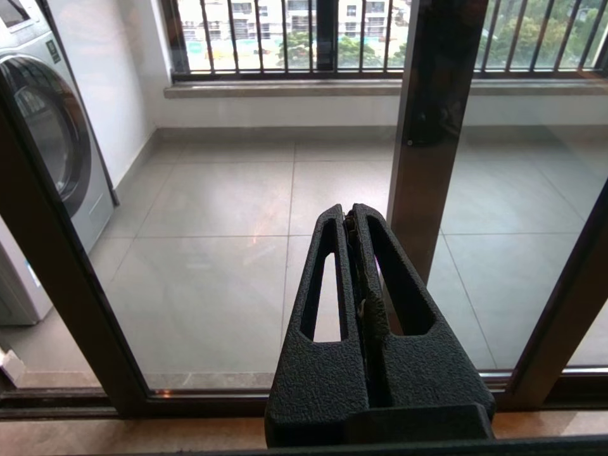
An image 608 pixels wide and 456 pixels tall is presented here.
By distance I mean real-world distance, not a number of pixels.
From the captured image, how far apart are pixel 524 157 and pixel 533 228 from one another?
0.12 metres

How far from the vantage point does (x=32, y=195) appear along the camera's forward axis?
60.1cm

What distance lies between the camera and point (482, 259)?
644 mm

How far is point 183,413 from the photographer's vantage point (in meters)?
0.99

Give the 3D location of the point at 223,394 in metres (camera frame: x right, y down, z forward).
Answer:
(-0.189, 0.393, 0.969)

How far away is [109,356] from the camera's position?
837mm

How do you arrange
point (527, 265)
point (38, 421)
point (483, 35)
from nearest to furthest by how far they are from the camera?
1. point (483, 35)
2. point (527, 265)
3. point (38, 421)

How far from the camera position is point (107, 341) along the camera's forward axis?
0.81 metres

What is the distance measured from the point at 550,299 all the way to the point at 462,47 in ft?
1.47

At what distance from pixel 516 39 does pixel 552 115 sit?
0.11 meters

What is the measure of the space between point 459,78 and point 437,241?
259 mm

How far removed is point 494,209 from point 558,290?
0.19 meters

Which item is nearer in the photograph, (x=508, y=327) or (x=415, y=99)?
(x=415, y=99)

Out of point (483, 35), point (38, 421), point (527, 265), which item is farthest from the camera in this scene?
point (38, 421)

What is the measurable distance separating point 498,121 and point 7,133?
629 mm

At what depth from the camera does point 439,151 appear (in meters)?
0.54

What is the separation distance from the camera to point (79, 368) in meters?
1.18

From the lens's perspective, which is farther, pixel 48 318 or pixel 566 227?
pixel 48 318

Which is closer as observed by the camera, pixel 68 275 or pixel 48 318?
pixel 68 275

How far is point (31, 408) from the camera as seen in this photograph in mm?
1045

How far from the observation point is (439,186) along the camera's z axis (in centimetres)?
57.1

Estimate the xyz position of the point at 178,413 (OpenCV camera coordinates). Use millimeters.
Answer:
(-301, 447, 989)

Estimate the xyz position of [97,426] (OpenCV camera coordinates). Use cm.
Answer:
(-49.7, 48.0, 99.7)
